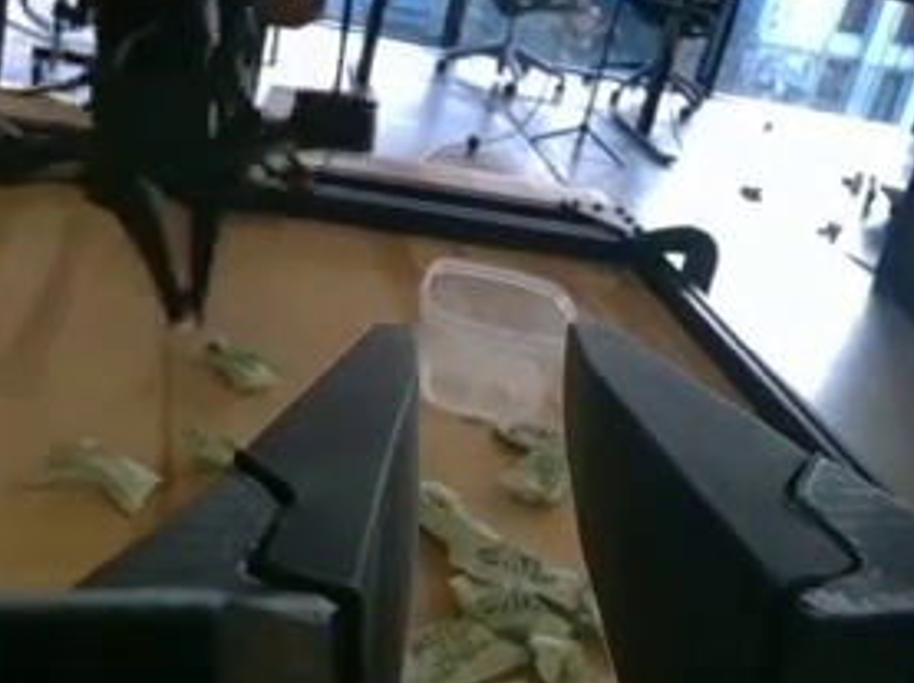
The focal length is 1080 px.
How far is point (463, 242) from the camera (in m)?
0.82
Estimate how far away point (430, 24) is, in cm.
435.5
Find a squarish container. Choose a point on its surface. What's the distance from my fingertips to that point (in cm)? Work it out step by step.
Where the fingertips would meet: at (516, 382), depth ≈ 10.9 cm
Squarish container: at (496, 315), depth ≈ 58.3 cm
Ahead = object depth - fingertip depth = 58.3 - 10.9 = 47.4 cm
Right of the fingertips ≈ 3.5 cm
Down from the fingertips ≈ 4.4 cm
Total distance = √(ahead² + right² + down²) = √(47.4² + 3.5² + 4.4²) = 47.7 cm
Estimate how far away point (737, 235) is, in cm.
408.5
